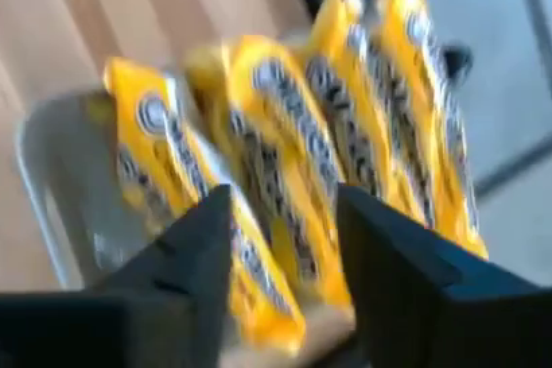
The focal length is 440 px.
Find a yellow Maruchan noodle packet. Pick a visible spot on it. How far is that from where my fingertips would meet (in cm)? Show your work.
Where the fingertips would meet: pixel (291, 202), depth ~ 10.9 cm
Yellow Maruchan noodle packet: pixel (269, 128), depth ~ 18.2 cm
Ahead = object depth - fingertip depth = 18.2 - 10.9 = 7.3 cm
Right of the fingertips ~ -0.2 cm
Down from the fingertips ~ -1.8 cm
Straight-line distance = sqrt(ahead**2 + right**2 + down**2) = sqrt(7.3**2 + (-0.2)**2 + (-1.8)**2) = 7.5 cm
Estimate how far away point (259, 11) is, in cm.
28.4
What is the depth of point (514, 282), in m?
0.062
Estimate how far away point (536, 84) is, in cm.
132.0
